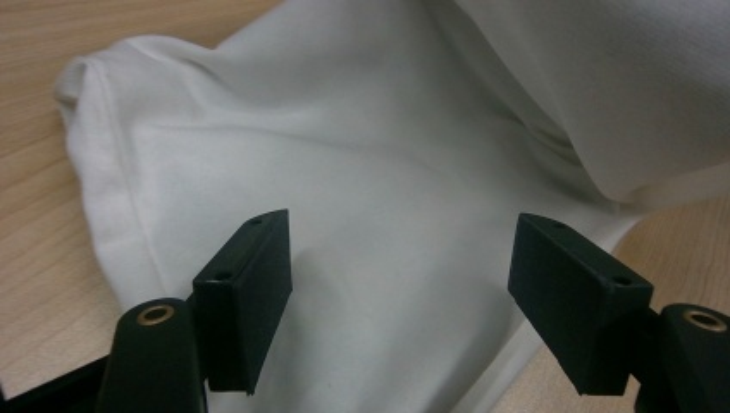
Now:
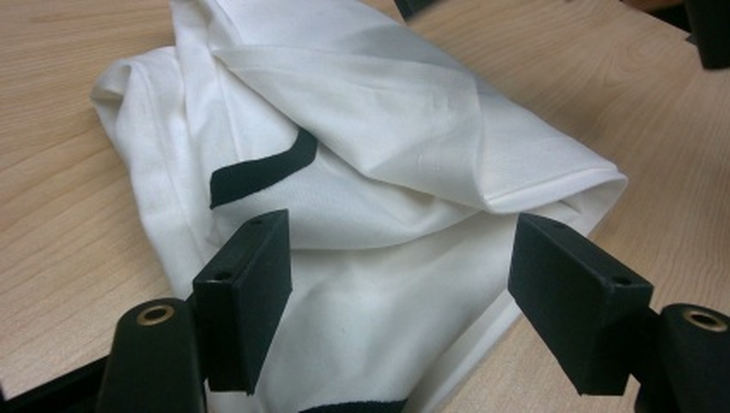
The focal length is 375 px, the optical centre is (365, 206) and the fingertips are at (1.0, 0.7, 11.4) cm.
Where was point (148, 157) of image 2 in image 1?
[104, 174]
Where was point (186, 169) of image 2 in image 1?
[151, 186]
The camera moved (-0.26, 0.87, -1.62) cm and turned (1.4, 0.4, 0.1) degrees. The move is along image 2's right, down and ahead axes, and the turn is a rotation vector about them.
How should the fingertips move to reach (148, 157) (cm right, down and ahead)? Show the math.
Same point in image 1: (104, 174)
Lens distortion: small
Without the rotation = (104, 174) rotated by (-1.4, -0.4, -0.1) degrees = (101, 184)
Disparity in x = 101 − 148 = -47 px
Pixels from centre = 101 − 365 = -264 px
Depth = (focal length × move right − pixels from centre × move ahead) / disparity = (375 × (-0.26) − (-264) × (-1.62)) / (-47) = (-97.5 − 427.68) / (-47) = -525.18 / (-47) = 11.2 cm
Right of the camera = (x − centre x) × depth / focal length = (148 − 365) × 11.2 / 375 = -6.5 cm
Down from the camera = (y − centre y) × depth / focal length = (157 − 206) × 11.2 / 375 = -1.5 cm
Offset = (right, down, depth) − fingertips = (-6.5, -1.5, 11.2) − (1.0, 0.7, 11.4) = (-7.5, -2.2, -0.2) cm
Would closing now pinch that exact spot? no
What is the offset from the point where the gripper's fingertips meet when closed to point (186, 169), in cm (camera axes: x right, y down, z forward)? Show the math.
Same point in image 1: (151, 186)
Lens distortion: small
Without the rotation = (151, 186) rotated by (-1.4, -0.4, -0.1) degrees = (148, 195)
Disparity in x = 148 − 186 = -38 px
Pixels from centre = 148 − 365 = -217 px
Depth = (focal length × move right − pixels from centre × move ahead) / disparity = (375 × (-0.26) − (-217) × (-1.62)) / (-38) = (-97.5 − 351.54) / (-38) = -449.04 / (-38) = 11.8 cm
Right of the camera = (x − centre x) × depth / focal length = (186 − 365) × 11.8 / 375 = -5.6 cm
Down from the camera = (y − centre y) × depth / focal length = (169 − 206) × 11.8 / 375 = -1.2 cm
Offset = (right, down, depth) − fingertips = (-5.6, -1.2, 11.8) − (1.0, 0.7, 11.4) = (-6.6, -1.9, 0.4) cm
Would closing now pinch that exact spot? no
